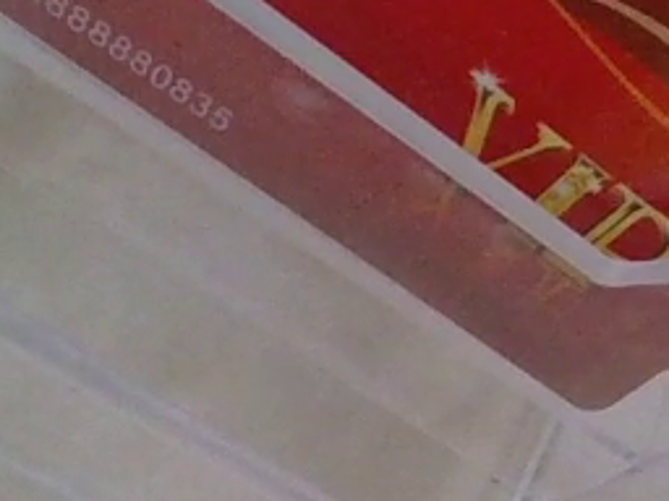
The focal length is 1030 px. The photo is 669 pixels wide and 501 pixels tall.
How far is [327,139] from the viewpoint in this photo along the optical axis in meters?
0.103

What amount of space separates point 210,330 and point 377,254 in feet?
0.114

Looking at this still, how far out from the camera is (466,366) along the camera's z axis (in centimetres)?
14.9

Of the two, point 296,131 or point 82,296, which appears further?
point 82,296

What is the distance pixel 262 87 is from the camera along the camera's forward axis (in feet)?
0.332

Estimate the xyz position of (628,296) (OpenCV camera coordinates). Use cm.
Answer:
(3.1, 0.5, 10.6)

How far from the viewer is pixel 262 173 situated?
10.9 cm

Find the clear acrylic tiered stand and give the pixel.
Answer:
(231, 491)

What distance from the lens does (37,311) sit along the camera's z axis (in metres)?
0.131

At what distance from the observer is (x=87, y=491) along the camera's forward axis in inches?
5.06

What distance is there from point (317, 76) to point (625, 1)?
0.094ft

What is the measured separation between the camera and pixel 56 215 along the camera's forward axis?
0.439ft

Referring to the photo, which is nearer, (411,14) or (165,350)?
(411,14)

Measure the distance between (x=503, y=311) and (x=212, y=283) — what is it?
4.4 centimetres

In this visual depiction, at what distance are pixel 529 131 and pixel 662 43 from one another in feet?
0.048

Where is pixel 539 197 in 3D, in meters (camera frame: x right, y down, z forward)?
(0.020, -0.005, 0.101)

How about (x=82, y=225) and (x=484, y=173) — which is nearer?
(x=484, y=173)

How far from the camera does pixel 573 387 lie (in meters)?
0.117
